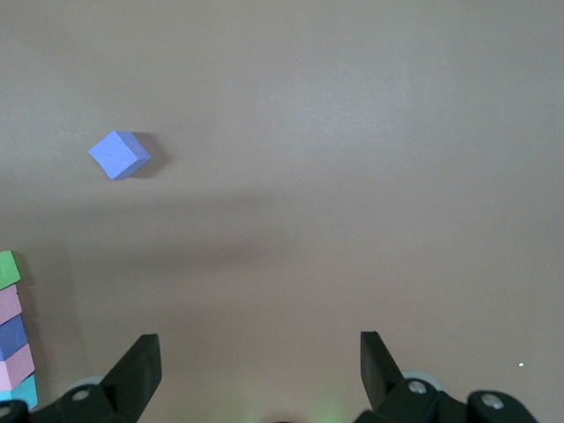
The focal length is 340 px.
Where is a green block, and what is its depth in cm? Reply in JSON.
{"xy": [8, 270], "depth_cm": 63.6}
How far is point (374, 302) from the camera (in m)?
0.658
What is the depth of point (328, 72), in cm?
58.2
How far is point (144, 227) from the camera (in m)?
0.636
